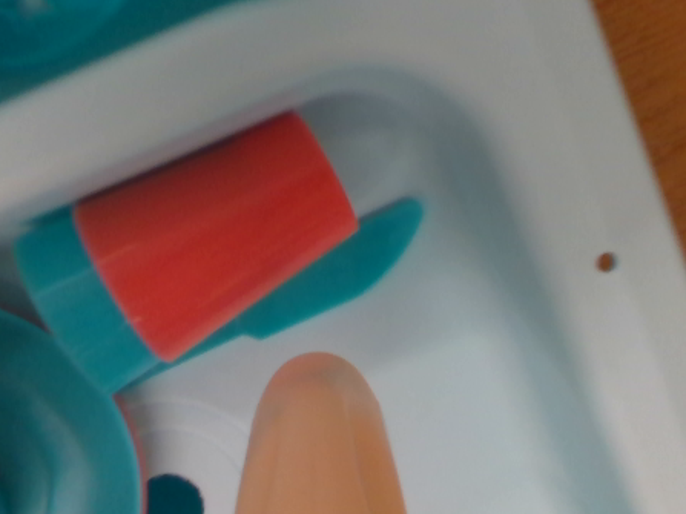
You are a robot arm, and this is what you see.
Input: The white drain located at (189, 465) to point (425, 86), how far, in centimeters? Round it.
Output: 12 cm
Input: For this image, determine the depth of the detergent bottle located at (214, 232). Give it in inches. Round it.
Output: 8 in
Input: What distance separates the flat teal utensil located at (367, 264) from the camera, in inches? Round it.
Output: 9 in
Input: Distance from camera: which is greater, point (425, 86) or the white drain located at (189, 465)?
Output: The white drain located at (189, 465)
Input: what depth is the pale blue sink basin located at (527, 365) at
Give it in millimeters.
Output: 226 mm
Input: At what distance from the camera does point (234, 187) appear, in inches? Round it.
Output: 8 in
